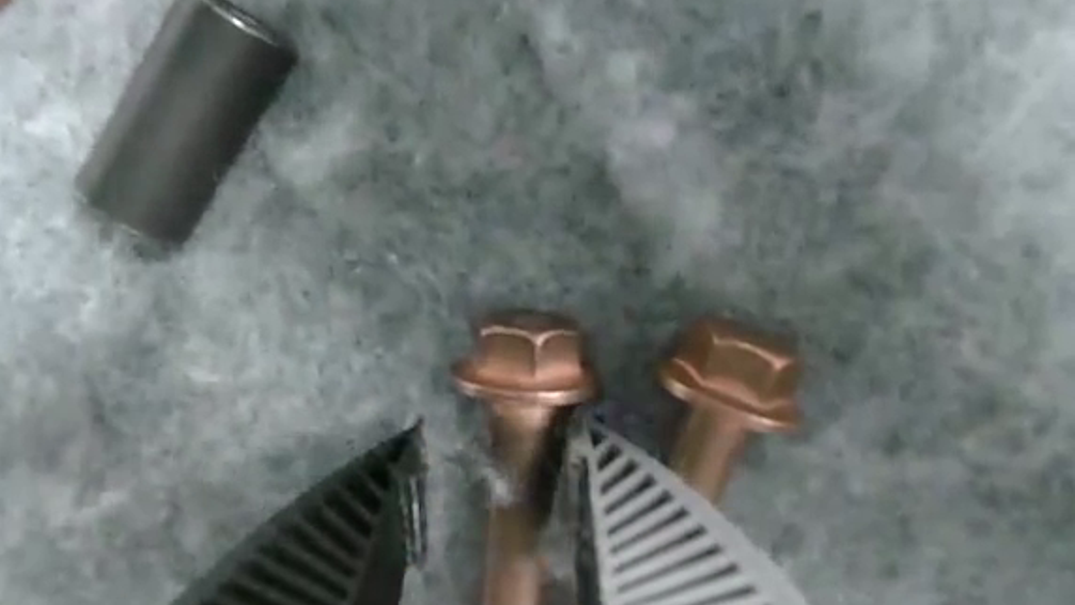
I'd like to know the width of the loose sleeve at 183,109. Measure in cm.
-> 1.8 centimetres
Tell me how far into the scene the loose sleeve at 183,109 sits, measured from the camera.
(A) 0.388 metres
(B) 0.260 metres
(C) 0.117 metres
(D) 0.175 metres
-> C
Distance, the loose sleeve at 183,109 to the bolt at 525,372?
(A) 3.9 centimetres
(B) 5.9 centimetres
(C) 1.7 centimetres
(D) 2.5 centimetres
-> B
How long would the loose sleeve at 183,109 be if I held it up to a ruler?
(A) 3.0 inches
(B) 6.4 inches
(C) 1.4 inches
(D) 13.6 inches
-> C
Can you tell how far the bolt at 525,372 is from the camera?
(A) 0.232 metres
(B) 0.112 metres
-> B
